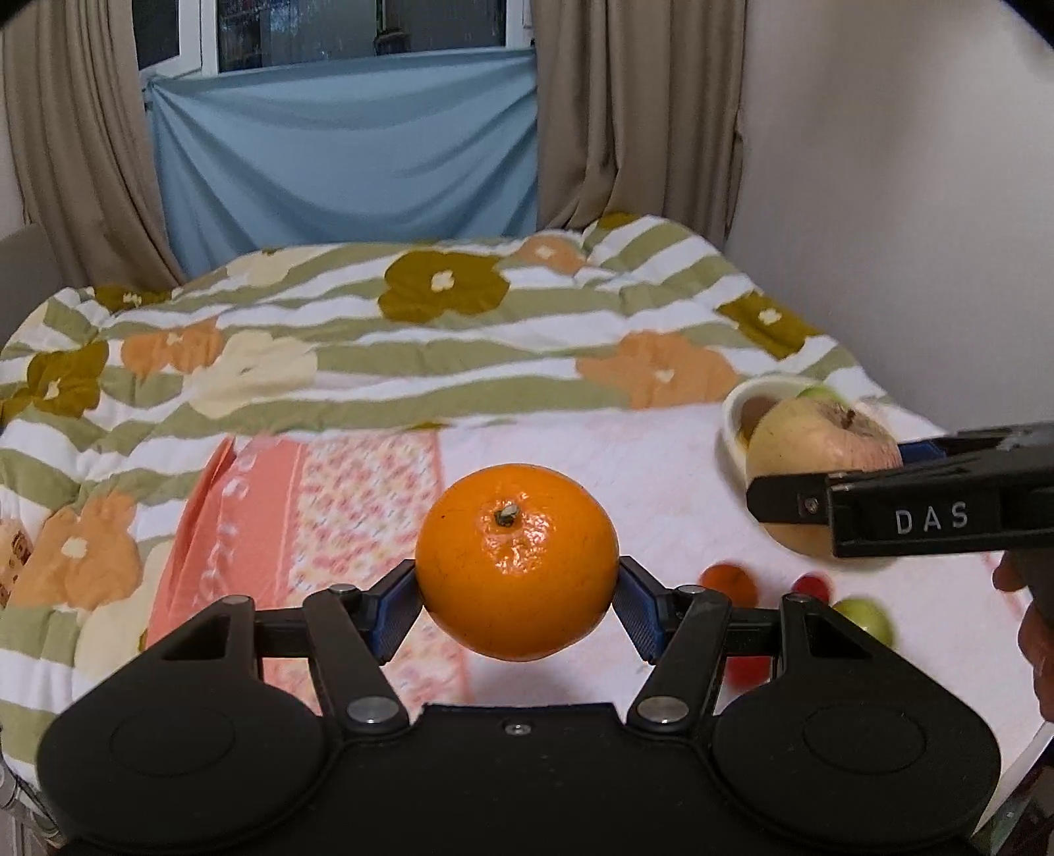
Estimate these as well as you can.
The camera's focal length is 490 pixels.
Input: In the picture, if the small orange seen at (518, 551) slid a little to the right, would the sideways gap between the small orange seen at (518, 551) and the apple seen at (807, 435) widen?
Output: no
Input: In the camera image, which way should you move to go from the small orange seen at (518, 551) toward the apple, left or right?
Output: right
